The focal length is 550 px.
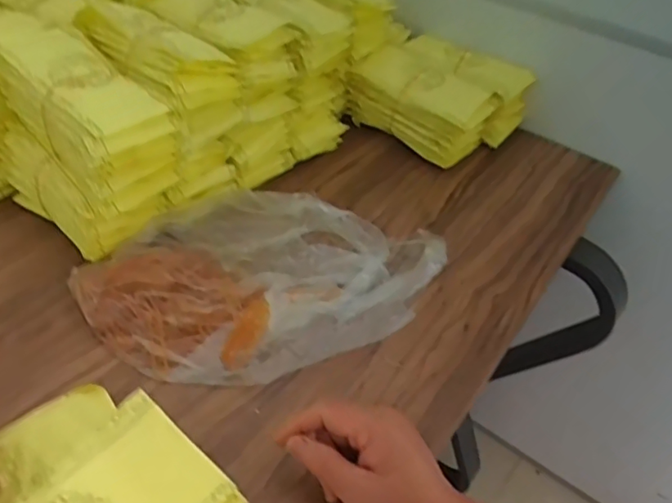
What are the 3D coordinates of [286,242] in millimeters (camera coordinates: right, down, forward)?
(-46, -8, 515)

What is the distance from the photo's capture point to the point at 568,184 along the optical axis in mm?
694

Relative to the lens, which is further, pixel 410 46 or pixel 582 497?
pixel 582 497

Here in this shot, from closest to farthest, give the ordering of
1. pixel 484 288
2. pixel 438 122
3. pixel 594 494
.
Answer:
pixel 484 288 → pixel 438 122 → pixel 594 494

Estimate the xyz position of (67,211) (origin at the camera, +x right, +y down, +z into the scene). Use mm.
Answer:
(-253, -37, 516)

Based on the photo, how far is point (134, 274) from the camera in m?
0.501

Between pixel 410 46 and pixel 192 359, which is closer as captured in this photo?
pixel 192 359

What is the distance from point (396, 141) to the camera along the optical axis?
28.97 inches

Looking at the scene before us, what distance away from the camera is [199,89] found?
1.651ft

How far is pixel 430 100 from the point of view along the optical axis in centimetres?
67.0

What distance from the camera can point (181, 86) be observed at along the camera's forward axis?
1.621ft

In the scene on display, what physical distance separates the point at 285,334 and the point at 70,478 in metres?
0.204

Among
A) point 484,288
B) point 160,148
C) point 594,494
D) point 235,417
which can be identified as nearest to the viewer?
point 235,417

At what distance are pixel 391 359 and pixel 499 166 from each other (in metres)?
0.324

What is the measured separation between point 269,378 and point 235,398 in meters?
0.035

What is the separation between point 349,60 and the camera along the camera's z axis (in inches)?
27.76

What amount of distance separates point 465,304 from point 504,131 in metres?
0.301

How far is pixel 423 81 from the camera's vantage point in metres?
0.686

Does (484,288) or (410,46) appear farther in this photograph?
(410,46)

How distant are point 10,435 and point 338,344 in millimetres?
270

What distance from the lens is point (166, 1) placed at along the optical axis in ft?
2.037

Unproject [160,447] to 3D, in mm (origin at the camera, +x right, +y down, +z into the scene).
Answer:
(-104, 116, 325)

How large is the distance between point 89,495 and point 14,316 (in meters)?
0.271
